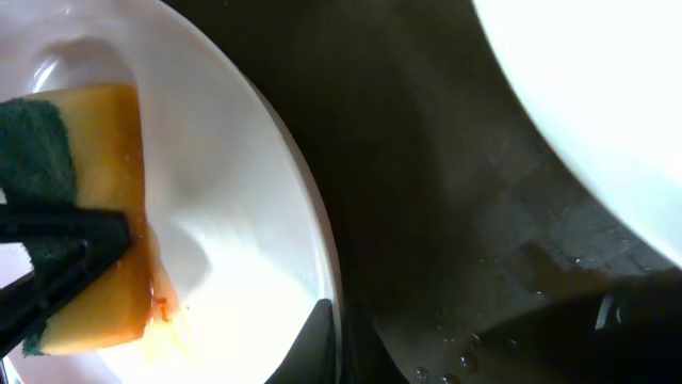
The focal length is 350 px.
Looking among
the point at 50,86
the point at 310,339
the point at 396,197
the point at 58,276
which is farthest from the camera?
the point at 50,86

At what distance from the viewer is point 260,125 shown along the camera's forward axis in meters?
0.100

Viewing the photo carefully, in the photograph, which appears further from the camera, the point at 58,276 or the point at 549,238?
the point at 58,276

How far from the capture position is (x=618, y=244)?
0.076 metres

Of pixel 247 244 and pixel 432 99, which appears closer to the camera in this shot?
pixel 432 99

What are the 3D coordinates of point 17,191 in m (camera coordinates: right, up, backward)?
(-0.105, 0.000, -0.112)

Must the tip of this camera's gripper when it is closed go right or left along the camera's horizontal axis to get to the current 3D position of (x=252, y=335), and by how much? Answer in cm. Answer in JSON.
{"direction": "left", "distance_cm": 3.0}

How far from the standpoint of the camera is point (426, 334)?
0.320 feet

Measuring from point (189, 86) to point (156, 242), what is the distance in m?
0.060

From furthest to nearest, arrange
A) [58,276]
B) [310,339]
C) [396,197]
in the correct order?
1. [58,276]
2. [396,197]
3. [310,339]

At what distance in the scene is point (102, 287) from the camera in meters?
0.122

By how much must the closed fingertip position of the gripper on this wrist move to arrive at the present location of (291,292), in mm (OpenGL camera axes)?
(-14, 3, -14)

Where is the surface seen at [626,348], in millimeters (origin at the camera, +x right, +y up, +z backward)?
(66, -36, -78)

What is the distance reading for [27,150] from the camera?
0.112 metres

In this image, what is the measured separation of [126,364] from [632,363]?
18.4 centimetres

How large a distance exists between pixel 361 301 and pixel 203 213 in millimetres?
60

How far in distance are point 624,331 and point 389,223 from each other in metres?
0.059

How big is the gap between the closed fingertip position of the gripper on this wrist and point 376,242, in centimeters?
2.3

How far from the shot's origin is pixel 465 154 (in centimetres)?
8.5

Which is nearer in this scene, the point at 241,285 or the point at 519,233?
the point at 519,233

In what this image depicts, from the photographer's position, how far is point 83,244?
119 millimetres

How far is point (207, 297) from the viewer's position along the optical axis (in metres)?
0.124

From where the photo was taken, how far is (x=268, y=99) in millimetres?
104

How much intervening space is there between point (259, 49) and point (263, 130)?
25mm

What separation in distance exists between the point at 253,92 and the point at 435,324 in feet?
0.273

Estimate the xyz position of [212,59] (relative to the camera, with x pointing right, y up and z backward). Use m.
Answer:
(-0.037, 0.039, -0.102)

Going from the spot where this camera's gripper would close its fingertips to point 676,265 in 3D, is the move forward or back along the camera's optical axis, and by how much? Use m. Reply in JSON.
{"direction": "back", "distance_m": 0.022}
